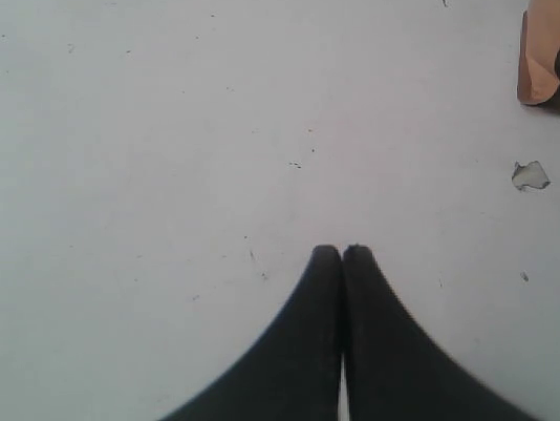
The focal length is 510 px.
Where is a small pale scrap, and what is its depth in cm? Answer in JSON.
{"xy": [530, 174], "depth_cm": 29.6}
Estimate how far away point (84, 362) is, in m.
0.232
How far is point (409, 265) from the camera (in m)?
0.257
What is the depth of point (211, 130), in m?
0.344
